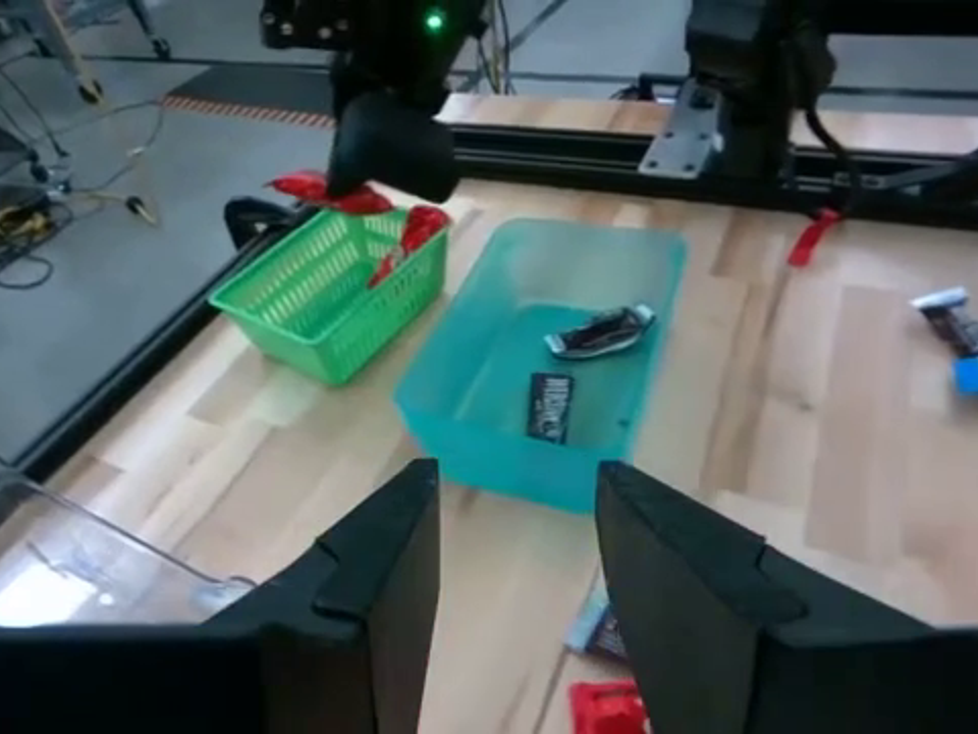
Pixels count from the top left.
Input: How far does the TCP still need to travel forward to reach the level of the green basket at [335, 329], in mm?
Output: approx. 306 millimetres
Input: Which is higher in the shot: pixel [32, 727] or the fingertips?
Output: the fingertips
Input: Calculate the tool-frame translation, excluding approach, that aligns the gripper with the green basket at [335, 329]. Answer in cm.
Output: left 9 centimetres and down 6 centimetres
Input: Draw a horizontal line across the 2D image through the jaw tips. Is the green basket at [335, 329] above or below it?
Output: above
